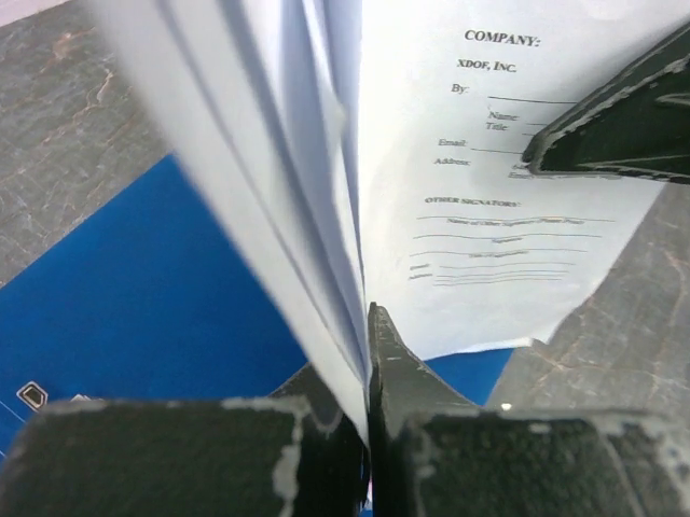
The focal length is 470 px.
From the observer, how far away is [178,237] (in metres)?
0.37

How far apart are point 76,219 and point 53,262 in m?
0.04

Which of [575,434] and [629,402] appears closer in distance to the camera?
[575,434]

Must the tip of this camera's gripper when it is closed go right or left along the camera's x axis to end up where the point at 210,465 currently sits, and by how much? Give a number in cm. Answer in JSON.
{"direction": "left", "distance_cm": 1.6}

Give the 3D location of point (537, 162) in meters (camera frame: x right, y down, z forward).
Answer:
(0.056, -0.028, 0.131)

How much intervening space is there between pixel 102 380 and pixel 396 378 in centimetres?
28.6

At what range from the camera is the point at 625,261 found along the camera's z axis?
396 millimetres

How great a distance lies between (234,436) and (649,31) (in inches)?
5.67

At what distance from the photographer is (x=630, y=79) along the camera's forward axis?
117 millimetres

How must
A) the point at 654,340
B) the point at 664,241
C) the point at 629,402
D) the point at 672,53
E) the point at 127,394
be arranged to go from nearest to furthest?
the point at 672,53 → the point at 127,394 → the point at 629,402 → the point at 654,340 → the point at 664,241

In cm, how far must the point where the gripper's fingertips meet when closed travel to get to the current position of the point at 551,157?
7.3

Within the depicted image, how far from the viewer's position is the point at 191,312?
1.113 feet

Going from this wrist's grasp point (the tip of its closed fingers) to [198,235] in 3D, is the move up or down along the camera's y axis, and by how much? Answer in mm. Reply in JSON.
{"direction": "up", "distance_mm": 37}

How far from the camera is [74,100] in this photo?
1.369 feet

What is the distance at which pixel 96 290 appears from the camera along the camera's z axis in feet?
1.12

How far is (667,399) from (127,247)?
0.43 metres

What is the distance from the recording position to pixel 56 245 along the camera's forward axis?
354 mm

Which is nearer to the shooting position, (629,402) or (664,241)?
(629,402)

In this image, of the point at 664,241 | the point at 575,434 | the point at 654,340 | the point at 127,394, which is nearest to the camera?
the point at 575,434

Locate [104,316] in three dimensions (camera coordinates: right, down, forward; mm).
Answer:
(-166, 40, 333)

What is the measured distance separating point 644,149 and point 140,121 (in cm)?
39.6

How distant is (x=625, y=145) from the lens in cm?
13.1

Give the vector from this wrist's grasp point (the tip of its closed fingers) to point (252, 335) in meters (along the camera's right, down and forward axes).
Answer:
(-0.072, 0.036, 0.187)

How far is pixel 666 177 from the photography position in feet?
0.45

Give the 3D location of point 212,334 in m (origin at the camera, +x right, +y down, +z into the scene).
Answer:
(-0.092, 0.053, 0.334)

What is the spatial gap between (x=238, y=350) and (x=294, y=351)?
0.04 metres

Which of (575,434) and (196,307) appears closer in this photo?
(575,434)
